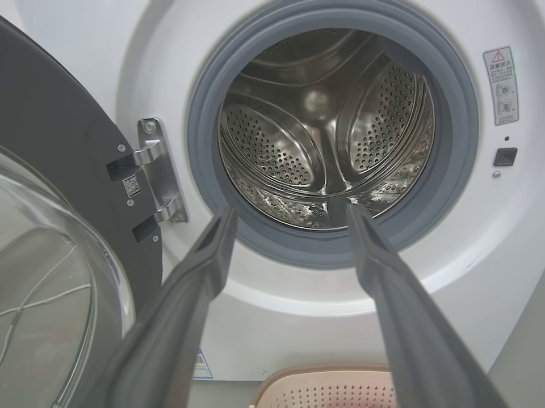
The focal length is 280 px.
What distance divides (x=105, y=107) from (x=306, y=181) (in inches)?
21.39

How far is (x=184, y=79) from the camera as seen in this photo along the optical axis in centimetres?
30.9

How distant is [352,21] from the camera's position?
256mm

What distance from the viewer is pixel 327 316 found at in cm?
44.5

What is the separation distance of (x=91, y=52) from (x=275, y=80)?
0.42m

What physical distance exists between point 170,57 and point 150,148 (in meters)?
0.10

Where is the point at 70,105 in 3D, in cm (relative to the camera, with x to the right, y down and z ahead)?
(-17.0, -8.4, 24.5)

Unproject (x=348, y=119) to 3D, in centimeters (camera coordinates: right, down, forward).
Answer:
(18.8, -21.1, 68.1)

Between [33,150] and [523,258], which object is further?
[523,258]

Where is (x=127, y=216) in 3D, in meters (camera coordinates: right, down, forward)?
(-0.154, 0.013, 0.312)

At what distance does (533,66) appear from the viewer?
247 mm

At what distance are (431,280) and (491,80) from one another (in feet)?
0.92

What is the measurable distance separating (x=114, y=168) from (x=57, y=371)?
19.9 cm

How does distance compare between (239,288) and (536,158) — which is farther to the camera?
(239,288)

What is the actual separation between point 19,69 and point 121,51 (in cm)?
10.0

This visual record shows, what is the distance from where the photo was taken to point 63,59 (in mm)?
296

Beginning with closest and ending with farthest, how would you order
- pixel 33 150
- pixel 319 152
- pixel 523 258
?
pixel 33 150, pixel 523 258, pixel 319 152

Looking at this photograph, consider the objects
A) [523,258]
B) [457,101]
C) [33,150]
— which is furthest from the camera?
[523,258]

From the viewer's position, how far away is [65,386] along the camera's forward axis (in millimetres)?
276

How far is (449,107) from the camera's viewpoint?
0.28 m

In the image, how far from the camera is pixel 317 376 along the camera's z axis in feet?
1.51

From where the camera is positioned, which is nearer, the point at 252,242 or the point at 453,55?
the point at 453,55

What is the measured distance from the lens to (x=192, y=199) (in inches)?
15.32
